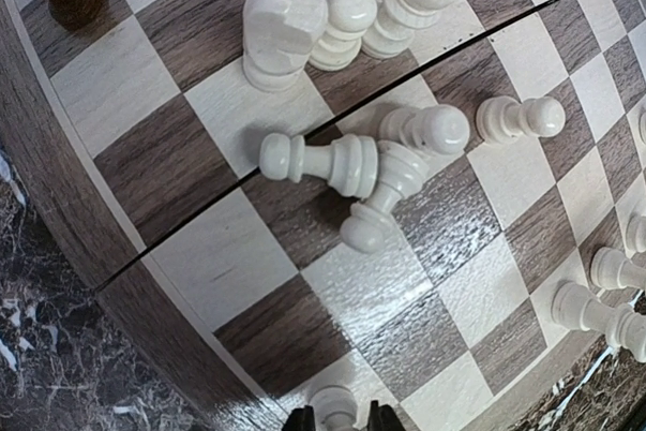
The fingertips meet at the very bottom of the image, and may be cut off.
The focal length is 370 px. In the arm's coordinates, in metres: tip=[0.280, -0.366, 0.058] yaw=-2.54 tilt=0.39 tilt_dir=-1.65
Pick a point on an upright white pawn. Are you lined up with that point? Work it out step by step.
Upright white pawn: pixel (341, 424)
Where the gripper would land: (342, 421)
Gap right in the image ≈ 0.001 m
Gap up in the image ≈ -0.003 m
Image right, in the arm's axes = (cos(yaw), sin(yaw)) = (cos(-2.54), sin(-2.54)) = (-0.824, -0.566)
Image up, in the arm's axes = (-sin(yaw), cos(yaw)) = (0.566, -0.824)
Move = gap right × image right + gap up × image up = 0.001 × (-0.824, -0.566) + (-0.003) × (0.566, -0.824) = (-0.003, 0.002) m
New position = tip + move = (0.280, -0.366) + (-0.003, 0.002) = (0.277, -0.364) m
Distance to move = √((-0.003)² + 0.002²) = 0.004 m
Lined up (within 0.02 m)? 0.004 < 0.02, so yes
